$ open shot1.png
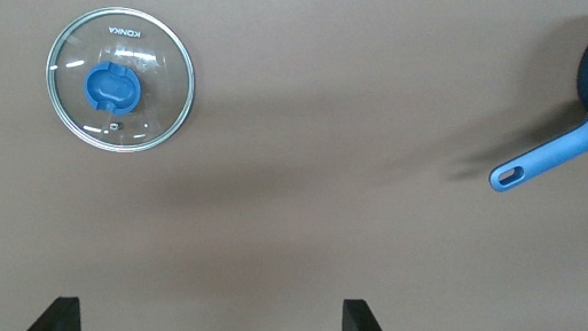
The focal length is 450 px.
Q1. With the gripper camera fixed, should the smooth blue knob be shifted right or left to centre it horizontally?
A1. Right.

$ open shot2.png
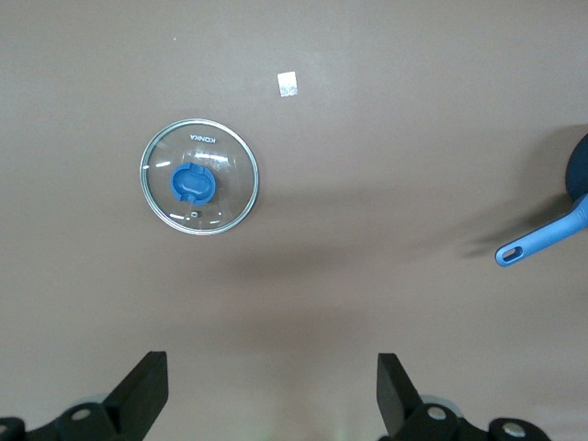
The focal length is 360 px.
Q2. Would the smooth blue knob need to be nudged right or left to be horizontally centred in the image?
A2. Right.

